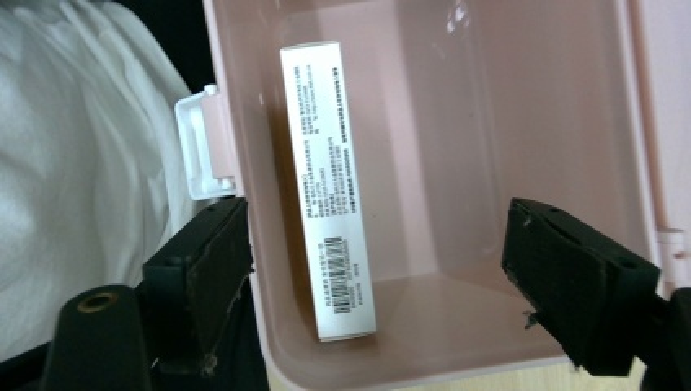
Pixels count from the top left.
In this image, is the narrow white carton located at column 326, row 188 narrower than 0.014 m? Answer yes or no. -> no
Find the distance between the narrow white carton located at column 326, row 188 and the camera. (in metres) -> 0.168 m
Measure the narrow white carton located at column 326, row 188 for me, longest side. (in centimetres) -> 14.1 cm
